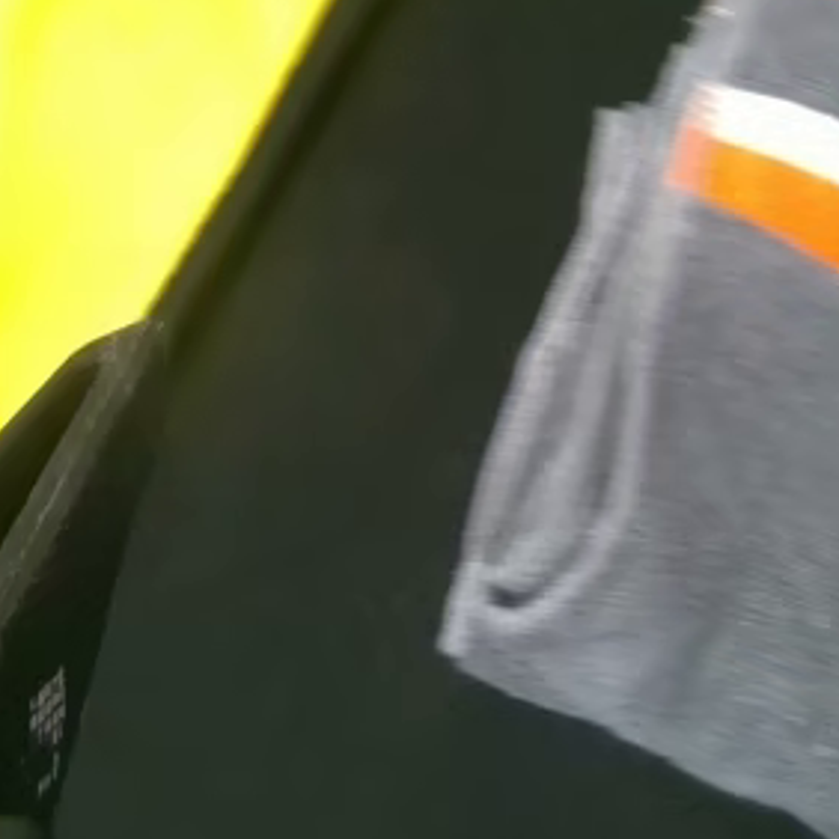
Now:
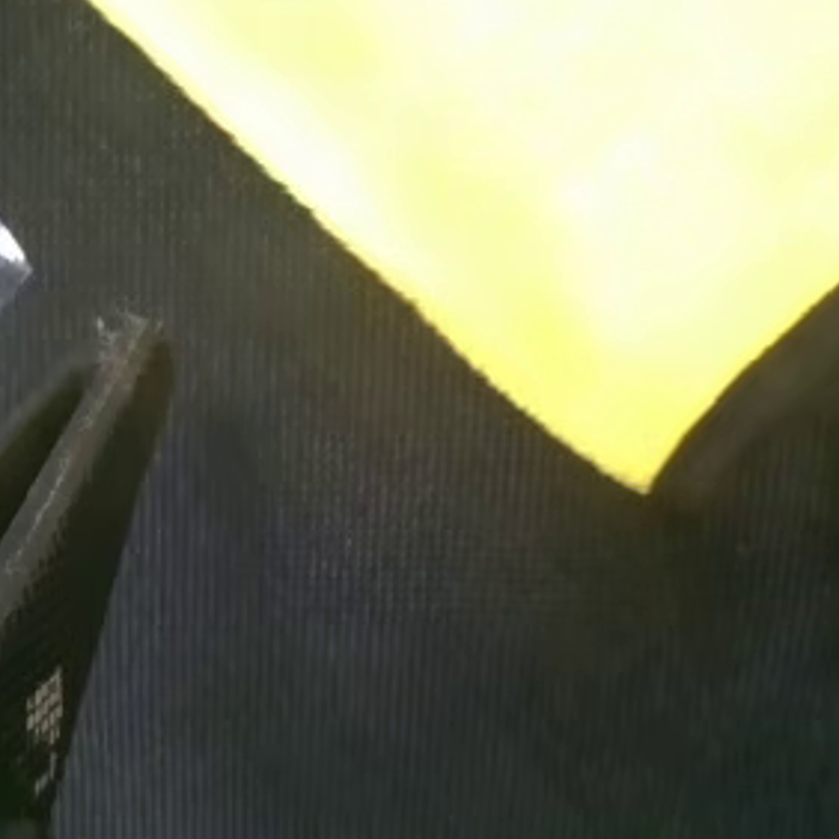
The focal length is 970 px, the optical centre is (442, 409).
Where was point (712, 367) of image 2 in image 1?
hidden
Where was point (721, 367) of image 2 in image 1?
hidden
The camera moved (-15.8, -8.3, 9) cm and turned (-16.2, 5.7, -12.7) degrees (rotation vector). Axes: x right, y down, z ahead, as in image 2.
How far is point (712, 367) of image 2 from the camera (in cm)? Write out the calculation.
Same point in image 1: hidden, so can't triangulate
Depth: about 14.8 cm
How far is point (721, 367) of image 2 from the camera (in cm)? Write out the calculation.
Same point in image 1: hidden, so can't triangulate
Depth: about 14.8 cm
